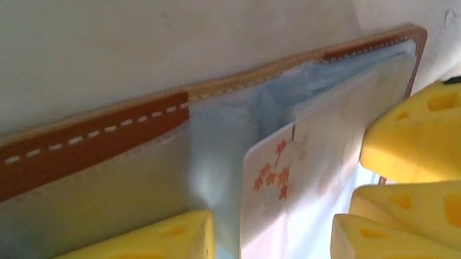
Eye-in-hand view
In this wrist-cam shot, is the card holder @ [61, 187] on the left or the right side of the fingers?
Going by the photo, left.
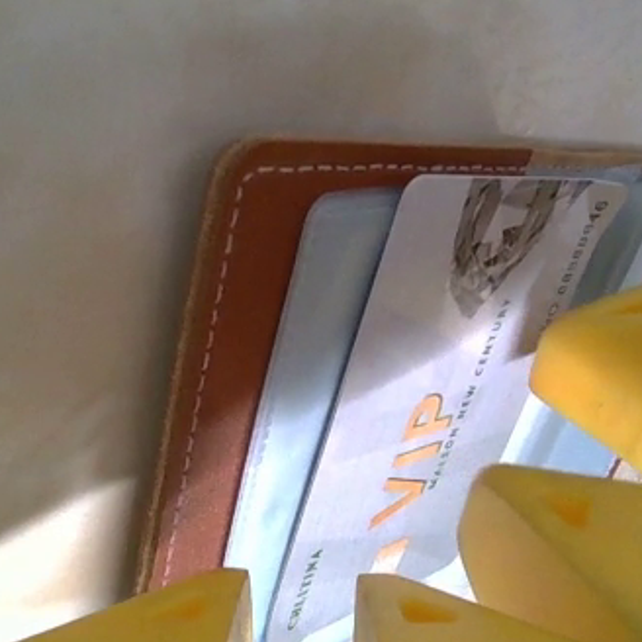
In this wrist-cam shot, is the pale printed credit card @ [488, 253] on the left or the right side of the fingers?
Going by the photo, right.
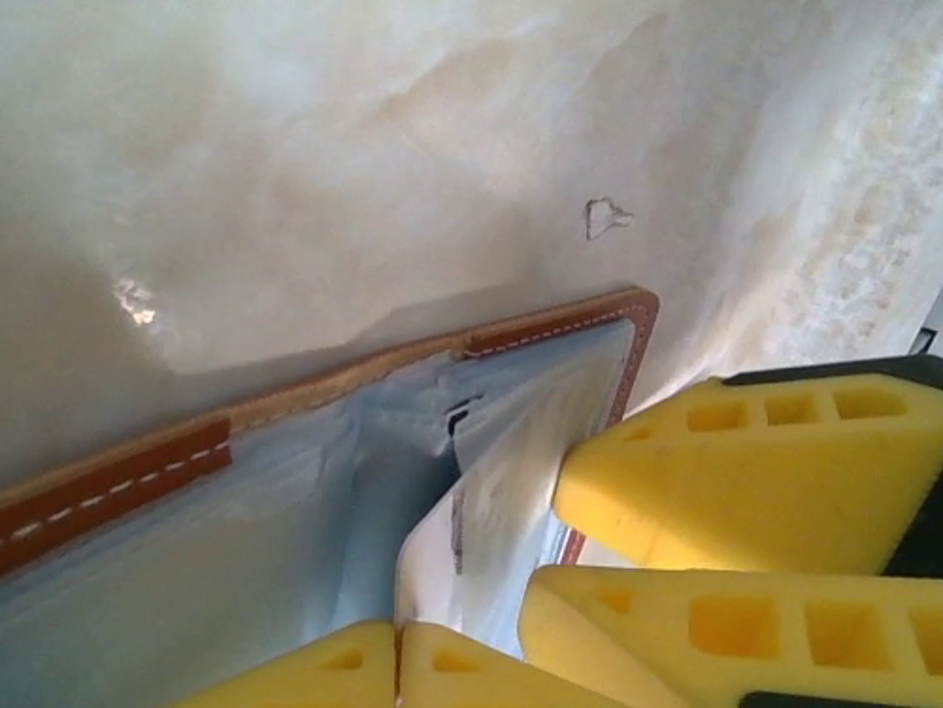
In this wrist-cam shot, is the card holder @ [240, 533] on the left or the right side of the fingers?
Going by the photo, left.
